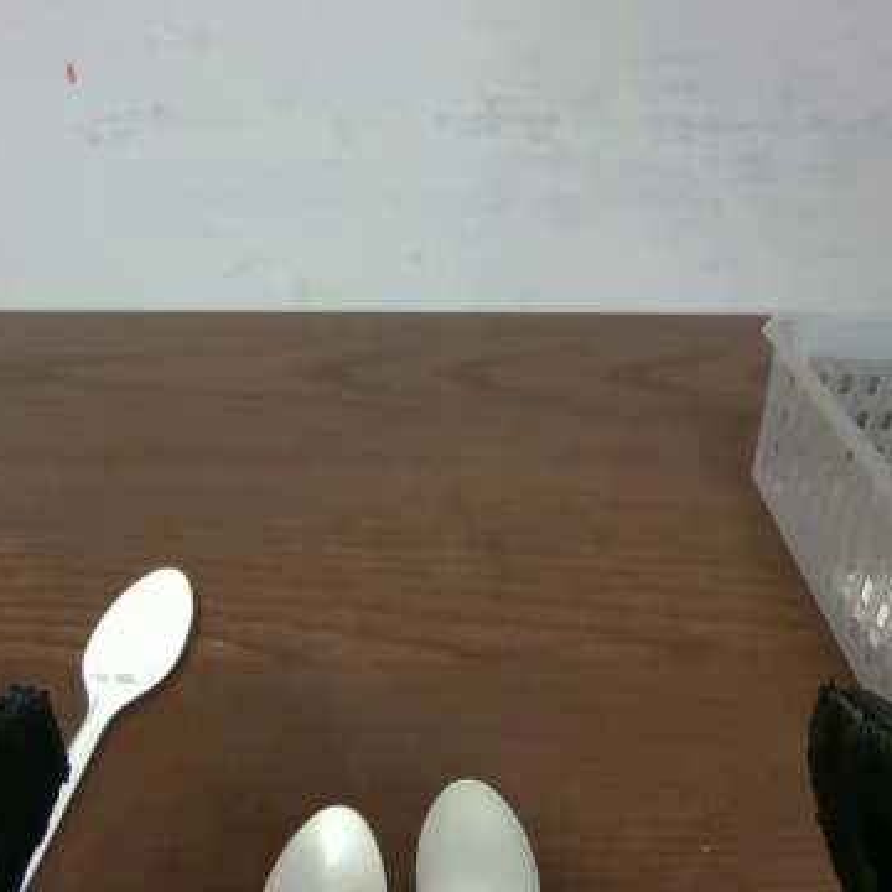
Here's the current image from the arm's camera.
Q1. Based on the hand-eye camera, up or down to aim at the white utensil near <474, 853>?
A1. down

Q2. For alignment with the white utensil near <474, 853>, would you move the gripper left or right?
A2. right

Q3. After a 18cm push forward along its pointing axis, is the end effector still shy of the white utensil near <474, 853>? Yes or no?
A3. No

Q4. Along the approach axis, how far is the white spoon near <142, 630> ahead of the jaws in cm? A rough figure will do. Just the number.
A4. 19

Q5. Say whether the white spoon near <142, 630> is left of the gripper. Yes or no?
A5. Yes

